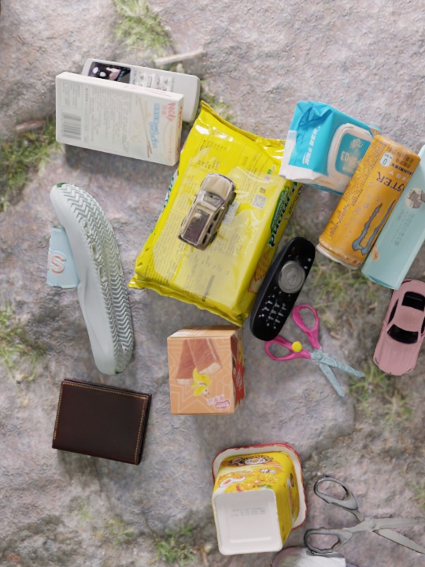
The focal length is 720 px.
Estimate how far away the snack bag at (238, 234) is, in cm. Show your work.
Edges: (257, 135), (186, 303)
True size across the view ~ 22.3 cm
Size in the image = sqrt((257 - 186)**2 + (303 - 135)**2) = 182 px
Depth = focal length * true size / size in the image = 720 * 22.3 / 182 = 88.2 cm
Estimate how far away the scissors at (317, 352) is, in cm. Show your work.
Edges: (293, 309), (363, 376)
True size across the view ~ 12.3 cm
Size in the image = sqrt((363 - 293)**2 + (376 - 309)**2) = 97 px
Depth = focal length * true size / size in the image = 720 * 12.3 / 97 = 91.3 cm
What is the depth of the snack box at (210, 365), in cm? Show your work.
Edges: (205, 326), (205, 414)
True size across the view ~ 10.8 cm
Size in the image = 414 - 326 = 88 px
Depth = focal length * true size / size in the image = 720 * 10.8 / 88 = 88.4 cm
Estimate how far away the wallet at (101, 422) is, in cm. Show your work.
Edges: (56, 413), (146, 429)
True size across the view ~ 12.0 cm
Size in the image = sqrt((146 - 56)**2 + (429 - 413)**2) = 91 px
Depth = focal length * true size / size in the image = 720 * 12.0 / 91 = 94.9 cm
